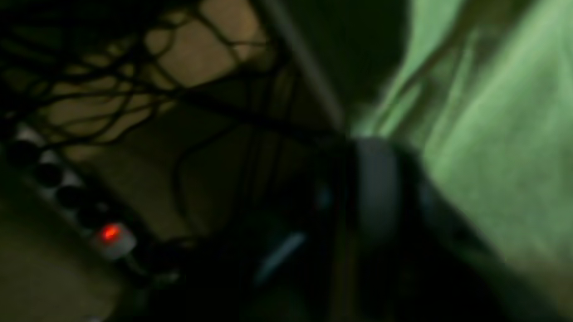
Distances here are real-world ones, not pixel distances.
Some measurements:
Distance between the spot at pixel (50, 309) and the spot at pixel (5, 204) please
0.176 m

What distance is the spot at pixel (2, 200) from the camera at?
0.737 m

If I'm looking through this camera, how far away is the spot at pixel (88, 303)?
0.769 m

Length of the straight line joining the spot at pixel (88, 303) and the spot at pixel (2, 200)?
0.201 m

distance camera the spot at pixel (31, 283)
0.745 m

